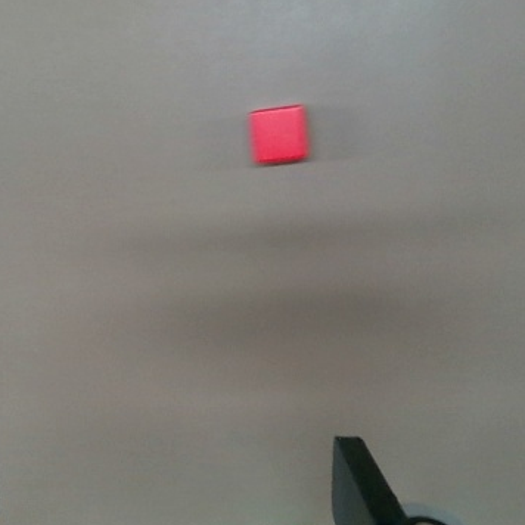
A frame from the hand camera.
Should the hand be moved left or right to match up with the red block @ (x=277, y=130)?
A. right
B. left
A
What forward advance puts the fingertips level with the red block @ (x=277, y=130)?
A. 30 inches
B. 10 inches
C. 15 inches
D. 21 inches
C
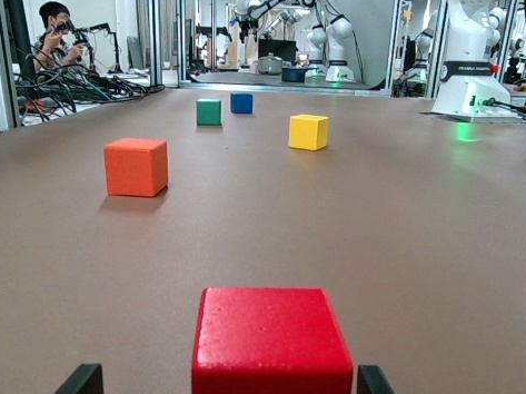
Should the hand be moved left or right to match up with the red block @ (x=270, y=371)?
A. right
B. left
A
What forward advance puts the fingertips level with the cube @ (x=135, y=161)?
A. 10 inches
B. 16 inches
A
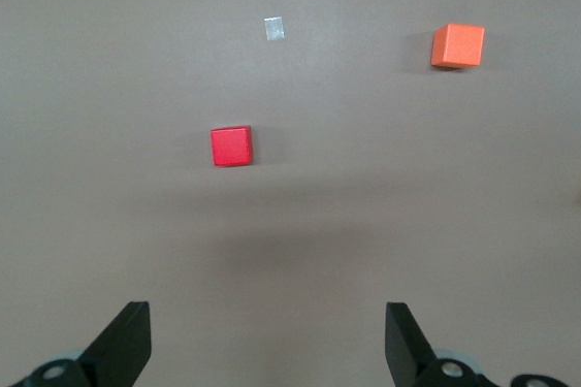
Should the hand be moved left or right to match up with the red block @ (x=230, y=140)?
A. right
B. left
B
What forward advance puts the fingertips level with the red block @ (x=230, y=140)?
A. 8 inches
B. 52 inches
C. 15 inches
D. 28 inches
C
